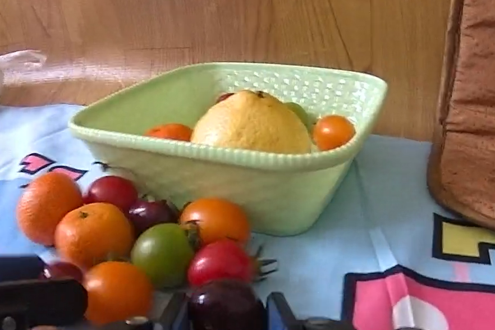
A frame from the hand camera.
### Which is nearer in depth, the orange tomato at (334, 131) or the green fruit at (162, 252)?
the green fruit

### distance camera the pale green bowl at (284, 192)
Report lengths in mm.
185 mm

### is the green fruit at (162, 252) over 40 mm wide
no

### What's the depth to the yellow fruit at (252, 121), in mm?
197 mm

